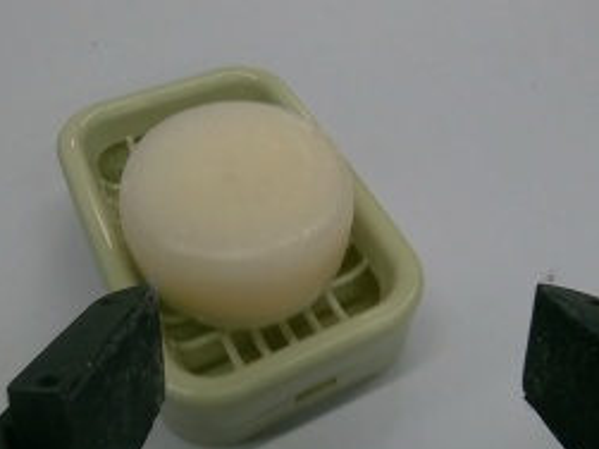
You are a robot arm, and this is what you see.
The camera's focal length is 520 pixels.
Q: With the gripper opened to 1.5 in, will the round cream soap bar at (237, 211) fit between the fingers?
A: no
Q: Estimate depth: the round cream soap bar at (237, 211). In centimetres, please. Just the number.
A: 13.8
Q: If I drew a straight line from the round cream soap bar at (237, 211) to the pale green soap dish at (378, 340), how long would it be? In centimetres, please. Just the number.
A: 5.2
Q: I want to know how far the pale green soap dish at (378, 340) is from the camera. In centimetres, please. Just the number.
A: 14.5
